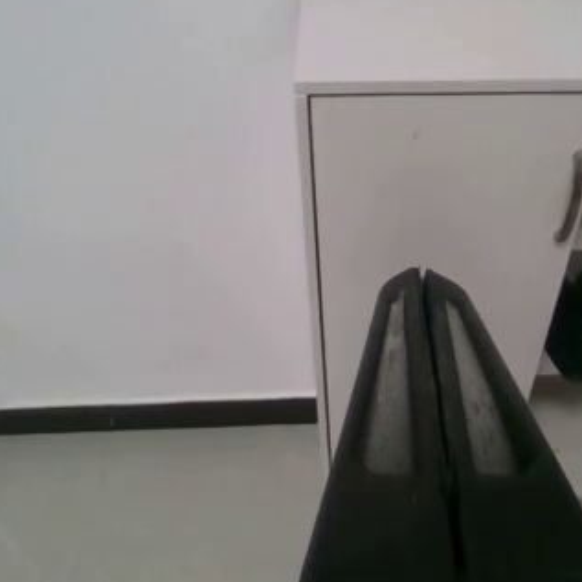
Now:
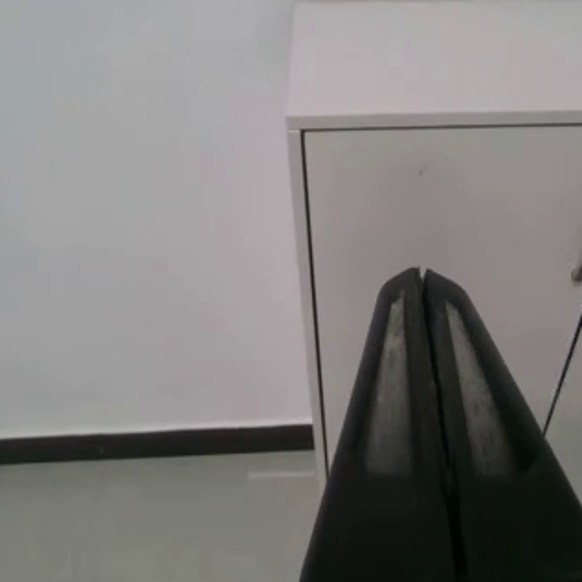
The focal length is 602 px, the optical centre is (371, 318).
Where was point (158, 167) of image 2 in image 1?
[172, 144]
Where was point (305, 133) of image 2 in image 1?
[312, 98]
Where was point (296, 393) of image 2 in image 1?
[301, 365]
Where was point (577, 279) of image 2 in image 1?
[559, 240]
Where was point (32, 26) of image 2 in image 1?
[58, 9]
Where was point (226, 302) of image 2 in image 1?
[234, 275]
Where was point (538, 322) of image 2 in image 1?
[525, 282]
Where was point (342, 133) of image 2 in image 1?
[344, 98]
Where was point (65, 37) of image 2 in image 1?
[88, 19]
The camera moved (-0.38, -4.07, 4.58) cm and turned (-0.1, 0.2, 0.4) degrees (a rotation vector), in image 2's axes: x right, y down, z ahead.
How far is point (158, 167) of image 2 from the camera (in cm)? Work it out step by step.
In image 1: (172, 144)
Lens distortion: small
Corrected for the turn = (172, 144) rotated by (0.1, -0.2, -0.4) degrees = (168, 144)
Shift in y = 144 - 167 = -23 px
Pixels from centre = 144 - 318 = -174 px
Depth = (focal length * move down - pixels from centre * move ahead) / shift = (602 * (-4.07) - (-174) * 4.58) / (-23) = (-2450.14 - (-796.92)) / (-23) = -1653.22 / (-23) = 71.9 cm
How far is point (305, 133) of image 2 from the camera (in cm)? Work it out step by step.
In image 1: (312, 98)
Lens distortion: small
Corrected for the turn = (312, 98) rotated by (0.1, -0.2, -0.4) degrees = (308, 97)
Shift in y = 97 - 133 = -36 px
Pixels from centre = 97 - 318 = -221 px
Depth = (focal length * move down - pixels from centre * move ahead) / shift = (602 * (-4.07) - (-221) * 4.58) / (-36) = (-2450.14 - (-1012.18)) / (-36) = -1437.96 / (-36) = 39.9 cm
